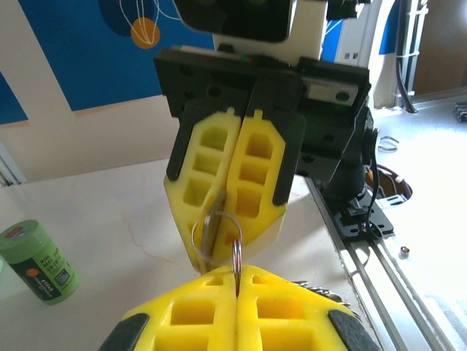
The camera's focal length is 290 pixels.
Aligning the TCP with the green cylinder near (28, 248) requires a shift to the left.
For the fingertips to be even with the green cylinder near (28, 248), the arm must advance 18.9 cm.
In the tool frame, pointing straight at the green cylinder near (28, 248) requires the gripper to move down.
